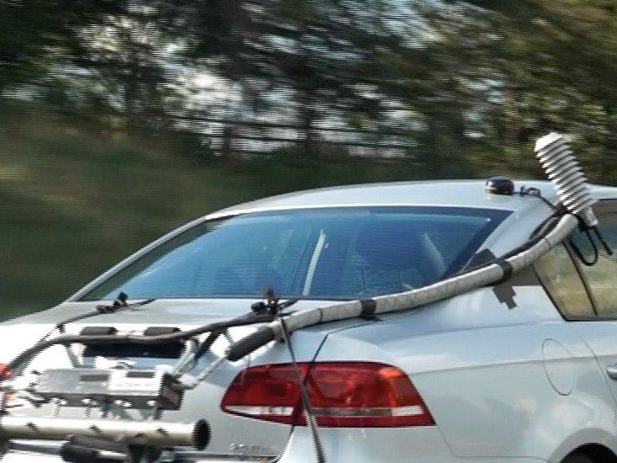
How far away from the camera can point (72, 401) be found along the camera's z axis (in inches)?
196

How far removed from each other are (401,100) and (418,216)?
2573 centimetres

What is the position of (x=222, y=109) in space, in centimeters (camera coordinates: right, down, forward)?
(-141, -200, 2948)

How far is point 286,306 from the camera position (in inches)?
197

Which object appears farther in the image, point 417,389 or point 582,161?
point 582,161

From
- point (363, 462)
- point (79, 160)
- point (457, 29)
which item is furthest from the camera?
point (457, 29)

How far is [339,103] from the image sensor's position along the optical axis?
30.8m

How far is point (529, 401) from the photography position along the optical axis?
5.16 metres

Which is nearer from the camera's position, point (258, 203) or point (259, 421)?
point (259, 421)

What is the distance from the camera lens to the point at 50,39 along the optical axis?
89.6 feet

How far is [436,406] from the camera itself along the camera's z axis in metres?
4.85

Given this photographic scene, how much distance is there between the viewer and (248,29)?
29.6 metres

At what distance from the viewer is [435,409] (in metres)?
4.84

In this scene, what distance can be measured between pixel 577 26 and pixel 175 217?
13.1m

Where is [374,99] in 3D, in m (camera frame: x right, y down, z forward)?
(1.13, -2.27, 31.03)

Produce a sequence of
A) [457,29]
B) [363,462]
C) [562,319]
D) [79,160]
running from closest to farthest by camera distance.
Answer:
[363,462] < [562,319] < [79,160] < [457,29]

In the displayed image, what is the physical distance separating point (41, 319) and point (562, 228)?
1.69 meters

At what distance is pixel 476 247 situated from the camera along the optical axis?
5491 mm

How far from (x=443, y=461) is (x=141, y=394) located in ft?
2.74

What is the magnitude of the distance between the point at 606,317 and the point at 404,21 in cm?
2601

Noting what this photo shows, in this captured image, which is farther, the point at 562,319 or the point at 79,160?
the point at 79,160

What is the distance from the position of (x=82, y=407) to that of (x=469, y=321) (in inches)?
44.6

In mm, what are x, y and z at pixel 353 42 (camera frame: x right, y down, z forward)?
(760, -3228, 30828)
